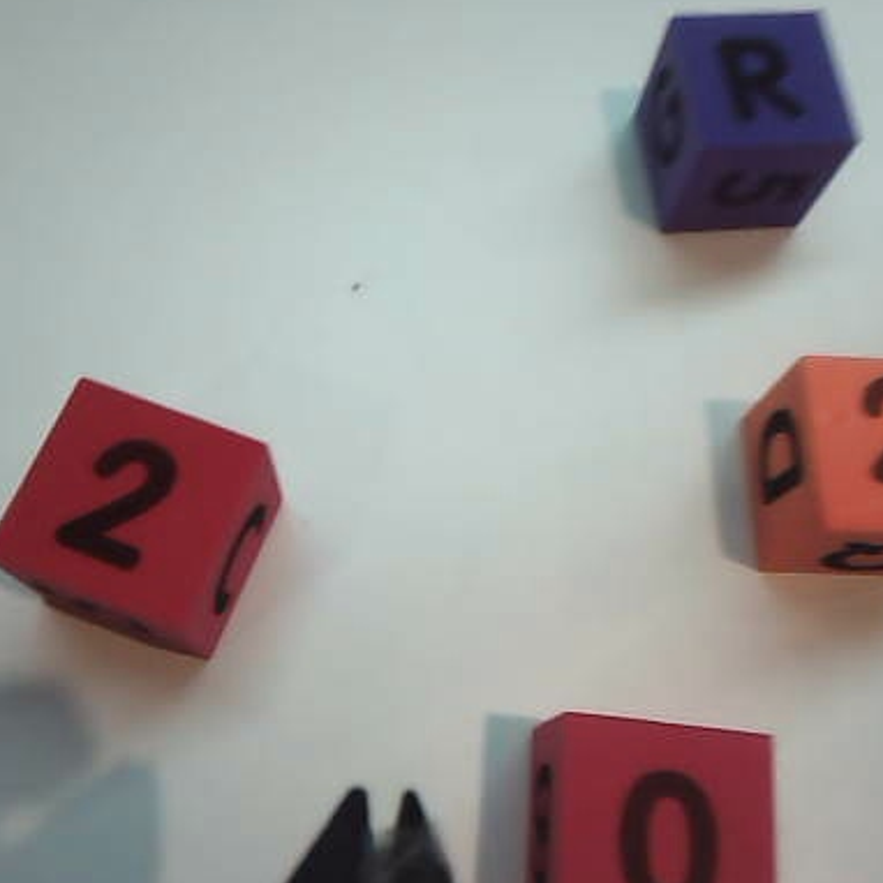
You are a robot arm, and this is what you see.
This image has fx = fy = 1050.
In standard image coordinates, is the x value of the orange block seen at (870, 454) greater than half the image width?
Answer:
yes
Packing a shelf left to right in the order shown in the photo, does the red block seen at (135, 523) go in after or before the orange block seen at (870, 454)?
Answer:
before
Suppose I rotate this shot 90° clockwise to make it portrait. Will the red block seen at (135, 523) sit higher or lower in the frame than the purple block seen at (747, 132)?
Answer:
higher
